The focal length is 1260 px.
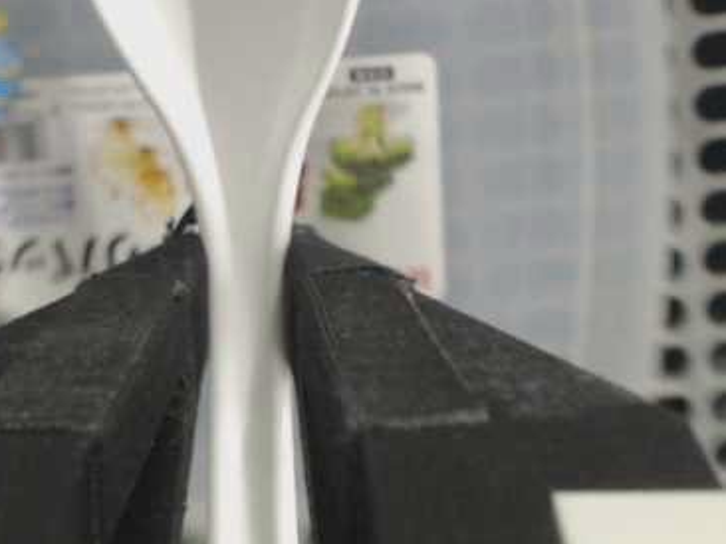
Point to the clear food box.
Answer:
[532,38]

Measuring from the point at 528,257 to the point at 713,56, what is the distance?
0.368 ft

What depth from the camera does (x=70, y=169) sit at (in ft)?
0.875

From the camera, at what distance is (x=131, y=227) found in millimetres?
271

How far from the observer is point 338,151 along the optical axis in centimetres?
27.0

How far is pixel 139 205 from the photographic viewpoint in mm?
270

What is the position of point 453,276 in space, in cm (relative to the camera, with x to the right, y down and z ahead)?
(2.0, 0.1, 27.9)

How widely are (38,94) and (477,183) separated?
0.096 metres

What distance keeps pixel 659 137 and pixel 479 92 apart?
4.0 centimetres

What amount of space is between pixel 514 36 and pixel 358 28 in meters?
0.033

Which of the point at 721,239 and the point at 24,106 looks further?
the point at 721,239

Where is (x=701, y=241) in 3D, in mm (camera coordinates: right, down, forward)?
(95, -9, 363)

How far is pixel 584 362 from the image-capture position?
0.286m

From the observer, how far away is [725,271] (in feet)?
1.209

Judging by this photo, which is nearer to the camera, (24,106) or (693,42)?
(24,106)

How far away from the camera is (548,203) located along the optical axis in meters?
0.276

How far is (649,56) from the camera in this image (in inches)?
10.60
